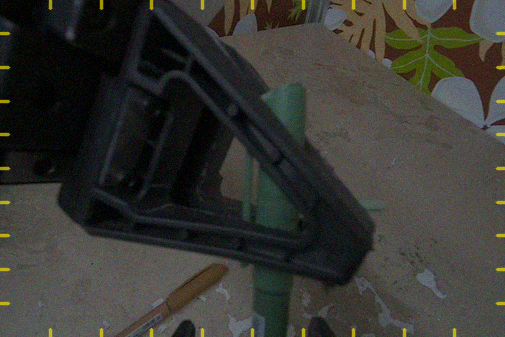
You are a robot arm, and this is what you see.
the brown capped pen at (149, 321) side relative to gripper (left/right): Left.
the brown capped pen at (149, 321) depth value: 235 millimeters.
